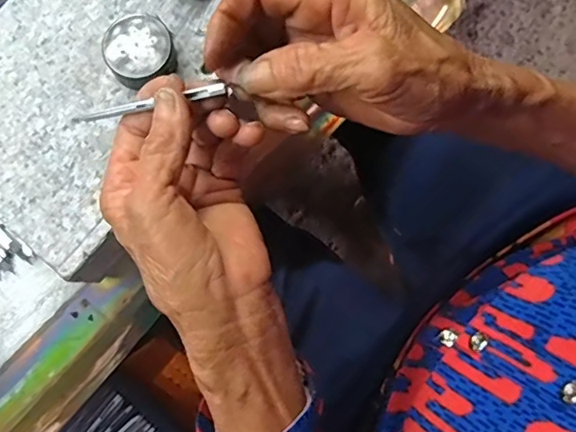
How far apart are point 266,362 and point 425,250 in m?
0.247

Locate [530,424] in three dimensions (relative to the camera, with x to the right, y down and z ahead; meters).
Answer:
(0.113, 0.097, 0.268)

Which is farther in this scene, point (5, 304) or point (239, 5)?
point (5, 304)

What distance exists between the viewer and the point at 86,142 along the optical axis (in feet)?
0.959

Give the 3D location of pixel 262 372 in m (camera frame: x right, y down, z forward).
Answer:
(-0.012, 0.069, 0.241)

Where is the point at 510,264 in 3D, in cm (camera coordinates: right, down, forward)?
(15.3, 3.3, 38.8)

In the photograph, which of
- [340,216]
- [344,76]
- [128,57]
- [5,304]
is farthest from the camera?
[340,216]

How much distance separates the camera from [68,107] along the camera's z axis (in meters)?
0.293

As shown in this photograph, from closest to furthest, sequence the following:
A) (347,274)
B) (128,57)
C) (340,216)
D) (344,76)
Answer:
(344,76) < (128,57) < (347,274) < (340,216)

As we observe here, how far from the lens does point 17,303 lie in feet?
1.161

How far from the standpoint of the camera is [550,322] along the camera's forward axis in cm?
29.7

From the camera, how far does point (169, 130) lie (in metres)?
0.226

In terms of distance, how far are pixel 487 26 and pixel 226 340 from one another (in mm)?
931

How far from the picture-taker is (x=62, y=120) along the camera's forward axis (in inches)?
11.51

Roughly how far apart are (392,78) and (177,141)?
92mm

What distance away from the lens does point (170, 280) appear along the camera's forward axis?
0.216m

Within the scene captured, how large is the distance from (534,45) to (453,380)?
847 mm

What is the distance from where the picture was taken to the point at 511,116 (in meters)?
0.255

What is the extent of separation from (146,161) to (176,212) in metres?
0.026

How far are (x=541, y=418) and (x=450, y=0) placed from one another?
0.310m

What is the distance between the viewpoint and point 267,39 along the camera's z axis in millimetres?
241

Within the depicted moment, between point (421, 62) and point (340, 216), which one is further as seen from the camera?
point (340, 216)

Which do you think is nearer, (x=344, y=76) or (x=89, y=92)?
(x=344, y=76)
